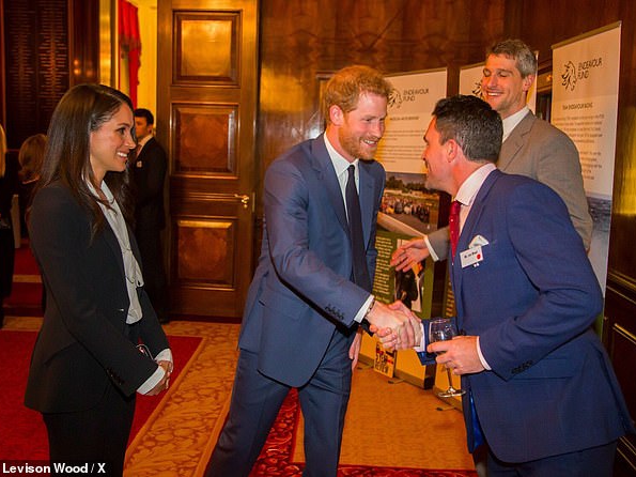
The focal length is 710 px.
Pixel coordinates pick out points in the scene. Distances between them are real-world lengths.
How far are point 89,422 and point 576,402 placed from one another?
1.34 meters

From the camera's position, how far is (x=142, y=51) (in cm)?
1366

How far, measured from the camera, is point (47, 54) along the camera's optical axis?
918cm

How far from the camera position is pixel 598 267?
11.8 feet

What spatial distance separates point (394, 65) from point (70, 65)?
15.5 ft

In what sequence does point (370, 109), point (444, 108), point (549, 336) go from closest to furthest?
point (549, 336), point (444, 108), point (370, 109)

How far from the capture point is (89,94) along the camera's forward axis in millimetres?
2108

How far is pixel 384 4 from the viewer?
6410 millimetres

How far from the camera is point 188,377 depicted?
5178 millimetres

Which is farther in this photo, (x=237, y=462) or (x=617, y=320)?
(x=617, y=320)

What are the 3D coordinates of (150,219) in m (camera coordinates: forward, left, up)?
(6.40, 1.50, 0.17)

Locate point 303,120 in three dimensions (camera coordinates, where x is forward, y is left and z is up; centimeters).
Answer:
(667, 14, 110)

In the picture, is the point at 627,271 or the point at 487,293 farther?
the point at 627,271

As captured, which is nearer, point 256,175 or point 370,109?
point 370,109

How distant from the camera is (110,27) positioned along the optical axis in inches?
321

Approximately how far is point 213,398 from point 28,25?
6.47 m

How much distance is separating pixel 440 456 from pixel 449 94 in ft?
9.69

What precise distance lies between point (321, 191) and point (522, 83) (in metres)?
1.18

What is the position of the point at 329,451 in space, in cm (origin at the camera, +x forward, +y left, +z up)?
(271, -4, -81)

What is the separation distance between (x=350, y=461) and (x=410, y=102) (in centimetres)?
277

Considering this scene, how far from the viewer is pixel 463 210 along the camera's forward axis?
2134 mm

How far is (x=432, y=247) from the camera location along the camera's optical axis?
3.37 m

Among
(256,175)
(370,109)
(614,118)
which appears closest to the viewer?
(370,109)
